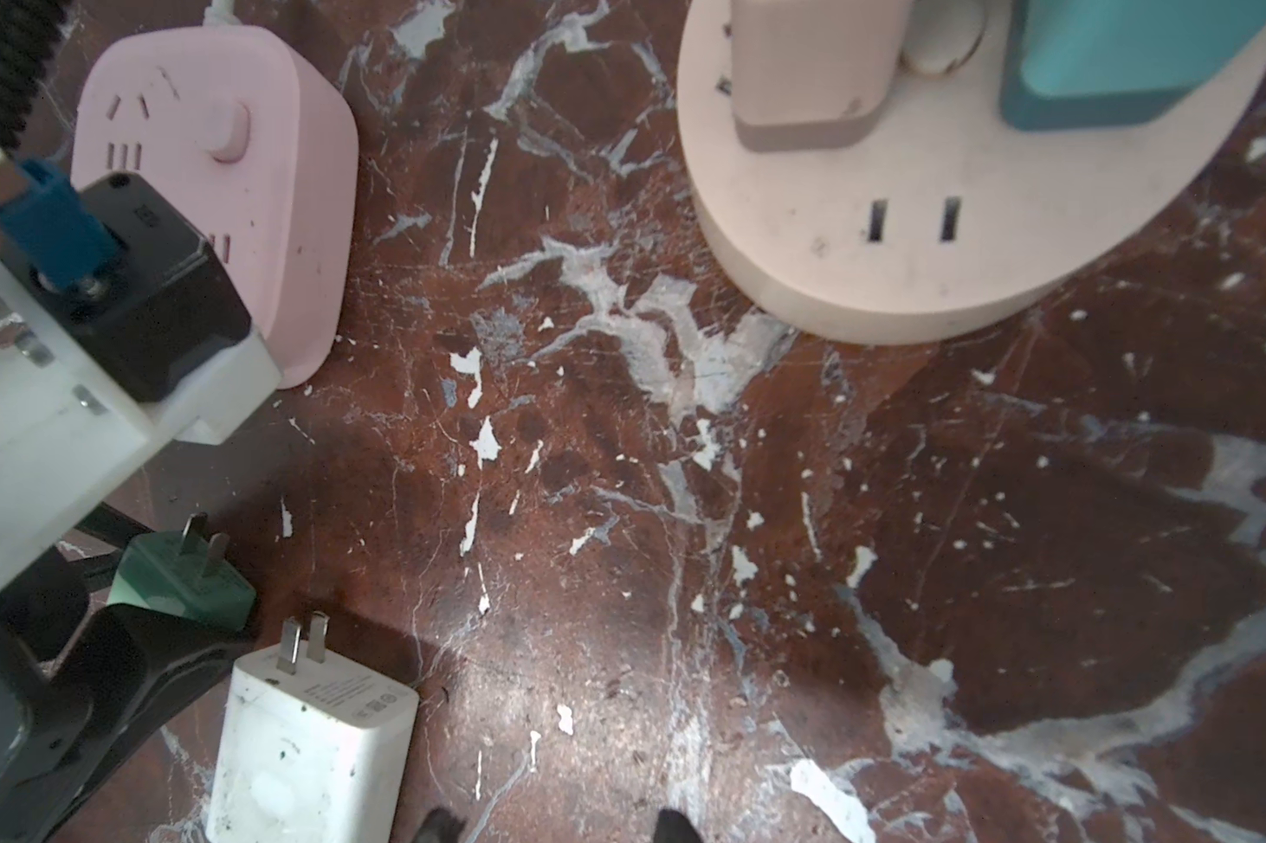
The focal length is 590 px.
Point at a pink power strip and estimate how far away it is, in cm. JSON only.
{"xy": [241, 188], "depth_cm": 17.3}
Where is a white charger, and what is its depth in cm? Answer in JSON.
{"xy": [312, 753], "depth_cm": 17.2}
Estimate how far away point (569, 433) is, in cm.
17.3
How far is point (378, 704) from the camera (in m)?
0.18
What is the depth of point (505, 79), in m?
0.17
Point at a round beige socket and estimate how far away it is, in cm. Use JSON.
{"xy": [952, 247], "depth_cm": 11.4}
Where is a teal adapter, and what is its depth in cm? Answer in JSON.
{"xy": [1123, 53], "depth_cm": 8.5}
